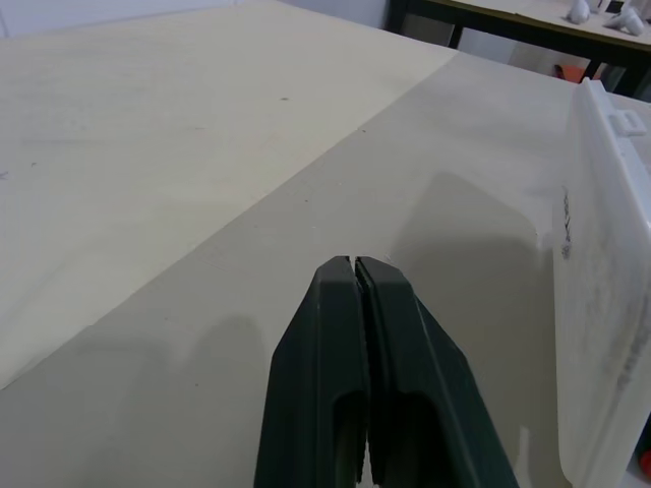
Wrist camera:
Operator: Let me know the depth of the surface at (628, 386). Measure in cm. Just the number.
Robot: 8.3
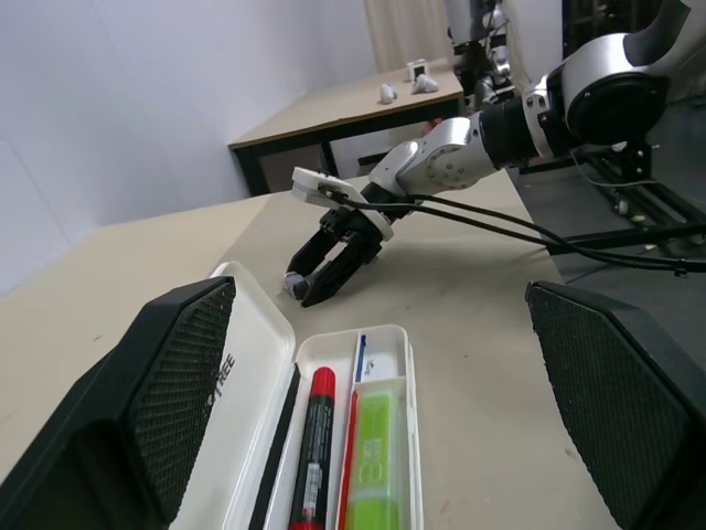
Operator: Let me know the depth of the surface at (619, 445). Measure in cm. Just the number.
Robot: 6.9
